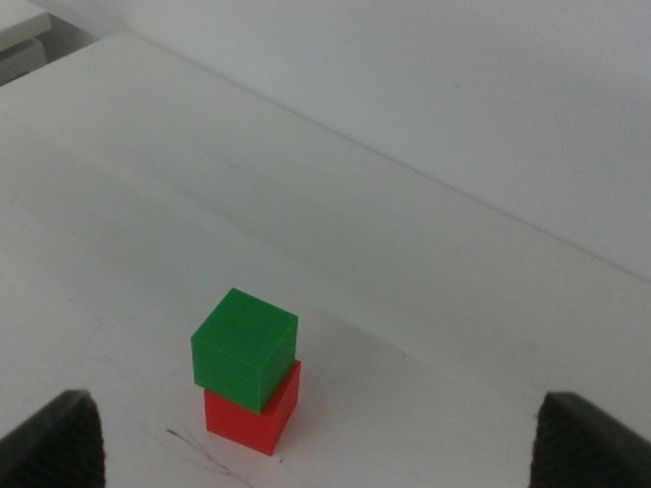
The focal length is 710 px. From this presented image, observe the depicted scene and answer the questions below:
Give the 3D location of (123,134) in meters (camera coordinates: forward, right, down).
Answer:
(0.727, -0.209, -0.114)

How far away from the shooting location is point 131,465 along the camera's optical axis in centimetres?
46.6

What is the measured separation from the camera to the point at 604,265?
0.66 m

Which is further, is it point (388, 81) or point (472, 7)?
point (388, 81)

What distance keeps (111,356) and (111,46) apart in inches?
18.55

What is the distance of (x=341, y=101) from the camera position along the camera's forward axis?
741 mm

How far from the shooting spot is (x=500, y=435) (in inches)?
20.34

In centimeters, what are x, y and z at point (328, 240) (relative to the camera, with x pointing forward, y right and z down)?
(64.3, 0.3, -0.4)

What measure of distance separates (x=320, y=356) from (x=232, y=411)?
0.11m

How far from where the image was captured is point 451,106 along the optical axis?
66.8 centimetres

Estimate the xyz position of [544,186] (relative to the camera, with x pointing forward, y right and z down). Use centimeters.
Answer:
(65.8, 19.6, -5.2)

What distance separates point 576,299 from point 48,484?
1.921 ft

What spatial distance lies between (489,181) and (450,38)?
0.462 feet

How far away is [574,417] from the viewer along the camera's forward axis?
106mm

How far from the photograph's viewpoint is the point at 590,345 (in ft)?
1.93

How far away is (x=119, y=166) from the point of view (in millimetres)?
689

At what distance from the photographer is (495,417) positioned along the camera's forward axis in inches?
20.73

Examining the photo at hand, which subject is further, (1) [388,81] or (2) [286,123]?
(2) [286,123]

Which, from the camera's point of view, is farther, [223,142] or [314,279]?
[223,142]

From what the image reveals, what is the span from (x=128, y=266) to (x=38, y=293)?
75 mm

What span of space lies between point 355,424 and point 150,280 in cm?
20.9

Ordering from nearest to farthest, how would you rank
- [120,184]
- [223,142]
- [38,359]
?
[38,359] < [120,184] < [223,142]

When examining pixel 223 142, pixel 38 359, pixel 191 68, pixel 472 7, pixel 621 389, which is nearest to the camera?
pixel 38 359
